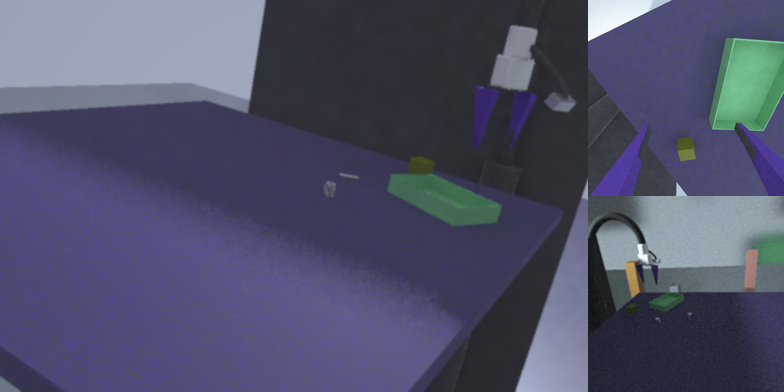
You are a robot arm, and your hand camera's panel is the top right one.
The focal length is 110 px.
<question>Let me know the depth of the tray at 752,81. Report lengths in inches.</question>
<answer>around 9.3 in</answer>
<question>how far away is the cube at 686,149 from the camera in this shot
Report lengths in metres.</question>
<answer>around 0.273 m</answer>
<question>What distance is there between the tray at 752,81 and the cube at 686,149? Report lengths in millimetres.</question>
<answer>around 212 mm</answer>
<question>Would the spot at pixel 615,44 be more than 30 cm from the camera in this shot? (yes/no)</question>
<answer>no</answer>
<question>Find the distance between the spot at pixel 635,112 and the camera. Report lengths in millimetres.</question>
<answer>around 263 mm</answer>
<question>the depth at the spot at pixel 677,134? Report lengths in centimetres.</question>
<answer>around 29.9 cm</answer>
